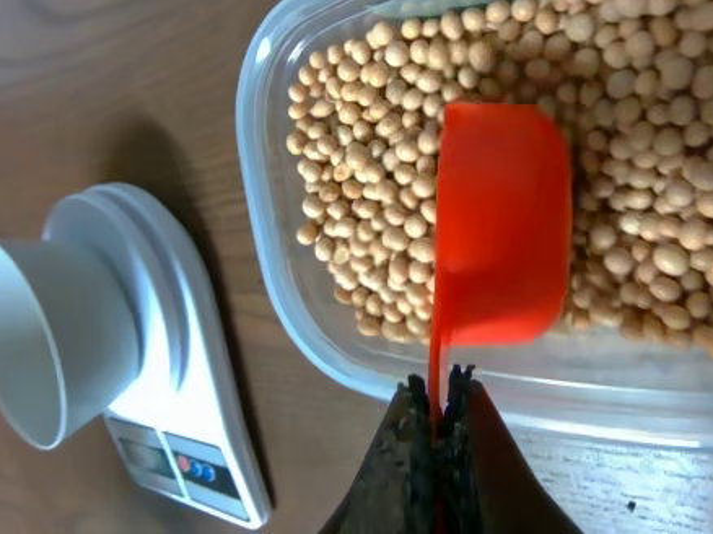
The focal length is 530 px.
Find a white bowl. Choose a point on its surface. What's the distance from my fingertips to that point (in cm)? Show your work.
Where the fingertips would meet: at (423, 432), depth ≈ 9.5 cm
White bowl: at (51, 324), depth ≈ 25.1 cm
Forward = object depth − fingertip depth = 25.1 − 9.5 = 15.6 cm
Right of the fingertips ≈ -17.9 cm
Down from the fingertips ≈ 0.7 cm
Distance = √(forward² + right² + down²) = √(15.6² + (-17.9)² + 0.7²) = 23.8 cm
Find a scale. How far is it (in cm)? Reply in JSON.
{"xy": [174, 420], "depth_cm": 32.9}
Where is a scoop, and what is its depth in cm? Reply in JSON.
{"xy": [503, 161], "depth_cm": 10.7}
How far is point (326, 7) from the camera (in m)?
0.139
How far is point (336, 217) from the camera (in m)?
0.166
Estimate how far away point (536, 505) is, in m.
0.058
